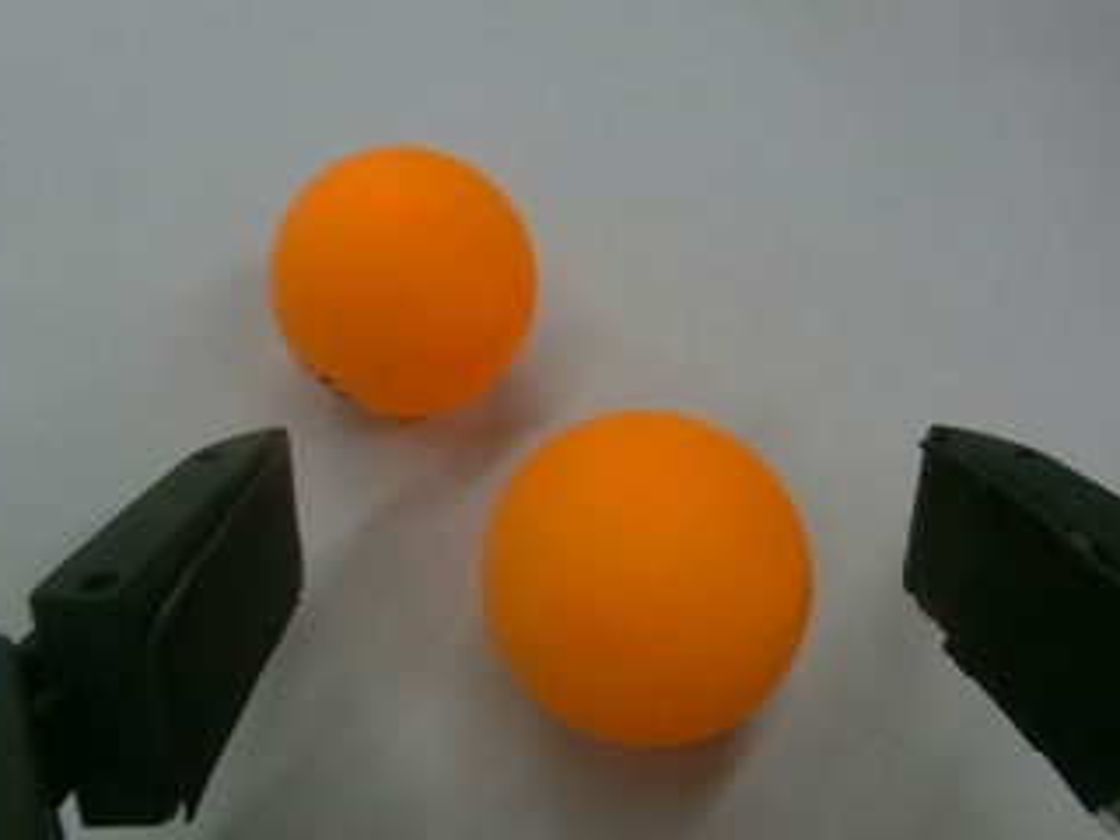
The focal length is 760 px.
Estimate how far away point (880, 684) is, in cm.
11.3
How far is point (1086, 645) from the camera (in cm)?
6.7
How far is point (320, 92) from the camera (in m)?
0.175
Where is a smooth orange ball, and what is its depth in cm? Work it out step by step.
Location: (645, 547)
Edges: (647, 414), (647, 743)
Size in pixels = 743 − 414 = 329 px
Real size ≈ 3.8 cm
Distance = focal length × real size / size in pixels = 760 × 3.8 / 329 = 8.8 cm
